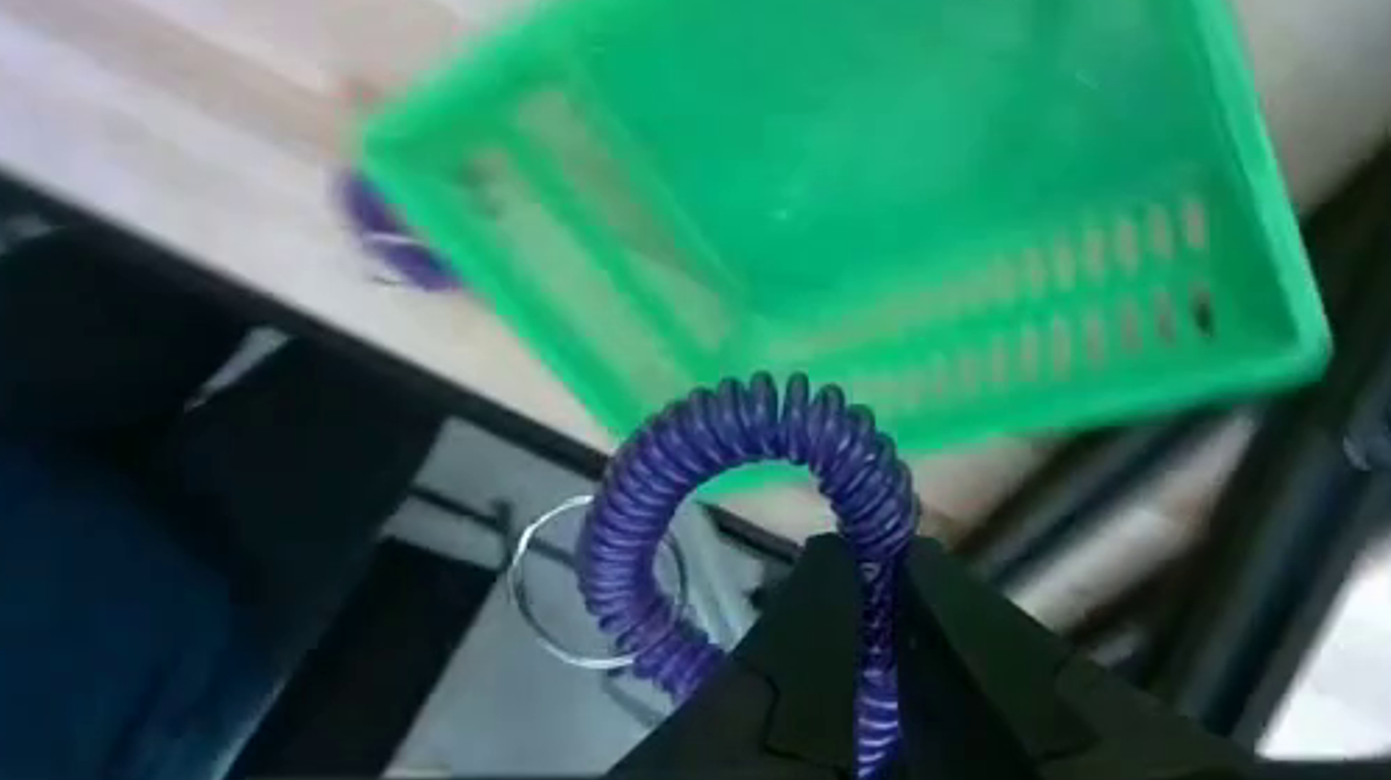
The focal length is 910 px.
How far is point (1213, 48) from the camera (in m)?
0.119
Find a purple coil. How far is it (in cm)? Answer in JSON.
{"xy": [726, 427], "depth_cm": 9.9}
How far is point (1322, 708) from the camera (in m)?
0.315
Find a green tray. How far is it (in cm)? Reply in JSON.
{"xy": [873, 160], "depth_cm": 21.1}
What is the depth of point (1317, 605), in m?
0.158
